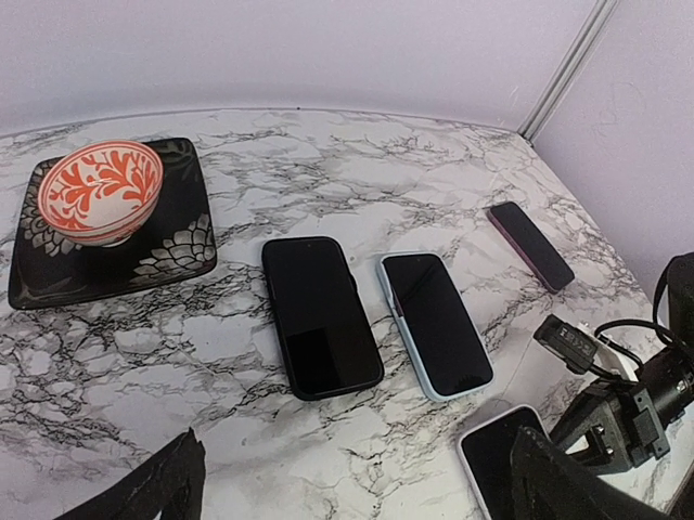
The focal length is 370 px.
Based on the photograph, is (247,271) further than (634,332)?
No

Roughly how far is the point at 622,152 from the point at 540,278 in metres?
0.41

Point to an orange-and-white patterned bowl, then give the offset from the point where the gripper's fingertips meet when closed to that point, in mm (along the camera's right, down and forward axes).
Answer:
[101,192], offset (-241, -125, 194)

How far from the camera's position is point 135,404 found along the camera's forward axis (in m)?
0.22

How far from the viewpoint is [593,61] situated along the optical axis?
1.887ft

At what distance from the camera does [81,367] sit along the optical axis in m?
0.22

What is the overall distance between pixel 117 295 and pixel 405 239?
29.0 centimetres

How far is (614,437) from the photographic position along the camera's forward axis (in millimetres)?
209

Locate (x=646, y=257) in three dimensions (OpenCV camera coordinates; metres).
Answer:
(0.566, -0.020, 0.552)

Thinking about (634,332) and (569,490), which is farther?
(634,332)

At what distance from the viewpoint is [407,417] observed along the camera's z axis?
276 mm

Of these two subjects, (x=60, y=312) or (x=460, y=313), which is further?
(x=460, y=313)

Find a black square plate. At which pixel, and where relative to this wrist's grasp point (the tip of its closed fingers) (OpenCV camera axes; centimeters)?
(175, 249), offset (-15.8, -6.9, 20.3)

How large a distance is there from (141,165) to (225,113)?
8.19 inches

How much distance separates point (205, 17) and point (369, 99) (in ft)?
0.98

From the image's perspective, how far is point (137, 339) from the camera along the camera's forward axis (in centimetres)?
25.0

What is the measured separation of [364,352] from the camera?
0.29 meters

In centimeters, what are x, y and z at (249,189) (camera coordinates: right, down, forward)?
(-11.3, -8.5, 38.1)

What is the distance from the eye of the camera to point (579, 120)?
0.64 meters
